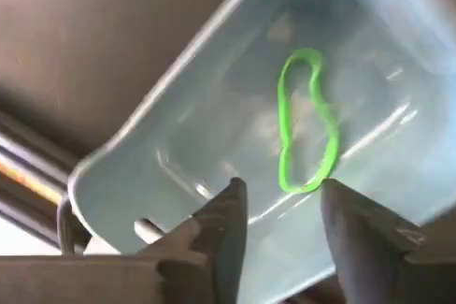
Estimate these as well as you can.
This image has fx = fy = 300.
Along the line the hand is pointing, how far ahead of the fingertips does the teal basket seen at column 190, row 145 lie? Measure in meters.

0.068 meters

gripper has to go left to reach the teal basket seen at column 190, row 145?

Yes

